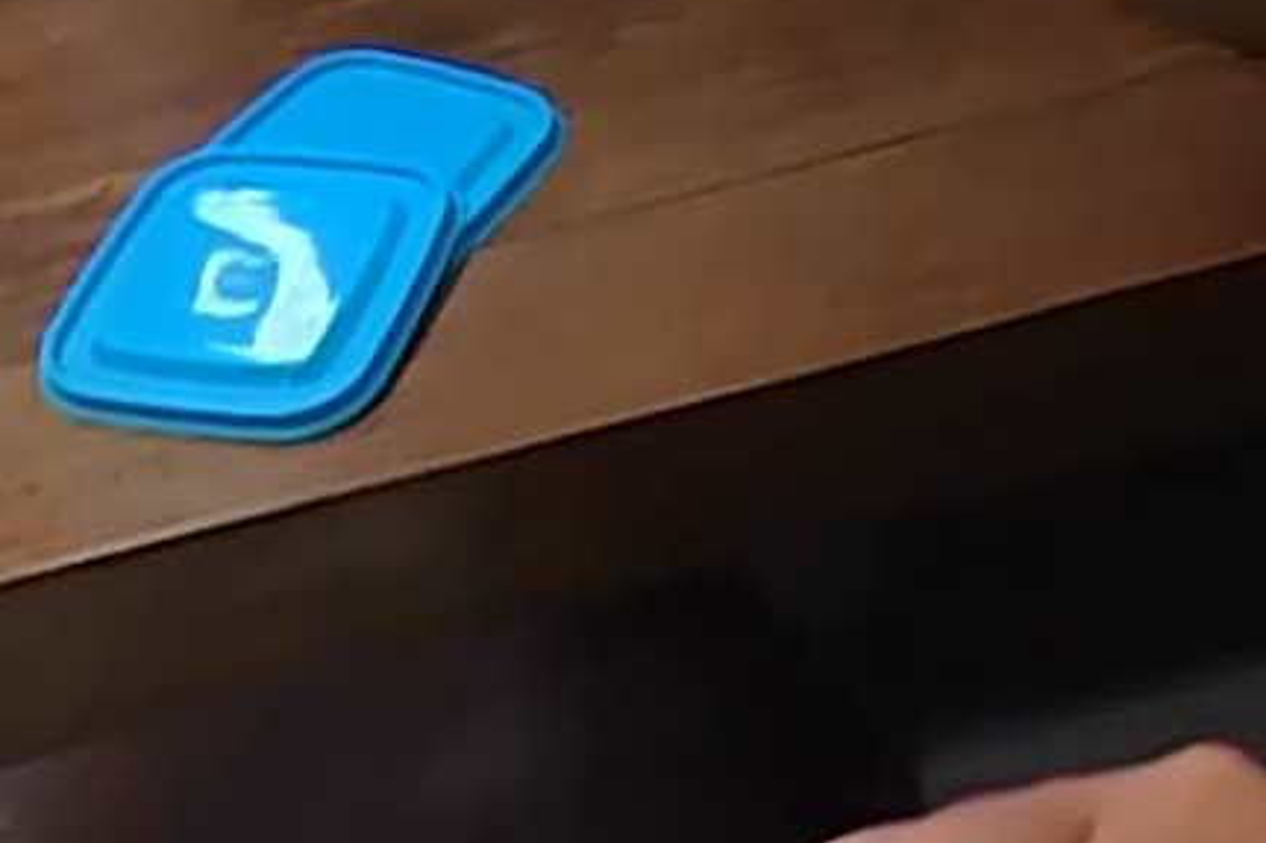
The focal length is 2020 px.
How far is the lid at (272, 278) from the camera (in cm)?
54.5
